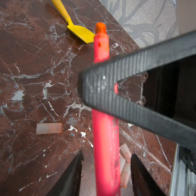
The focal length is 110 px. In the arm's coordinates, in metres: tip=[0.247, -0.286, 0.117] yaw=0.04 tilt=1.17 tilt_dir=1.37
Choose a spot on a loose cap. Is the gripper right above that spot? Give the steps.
Loose cap: at (48, 128)
Spot straight below the gripper: (105, 161)
Gap right in the image ≈ -0.049 m
Gap up in the image ≈ 0.051 m
Image right, in the arm's axes = (cos(yaw), sin(yaw)) = (cos(0.04), sin(0.04)) = (0.999, 0.040)
Image up, in the arm's axes = (-sin(yaw), cos(yaw)) = (-0.040, 0.999)
Move = gap right × image right + gap up × image up = -0.049 × (0.999, 0.040) + 0.051 × (-0.040, 0.999) = (-0.051, 0.049) m
Goal = tip + move = (0.247, -0.286) + (-0.051, 0.049) = (0.196, -0.237) m
Distance to move = √((-0.051)² + 0.049²) = 0.071 m
Lined up (within 0.02 m)? 0.071 ≥ 0.02, so no
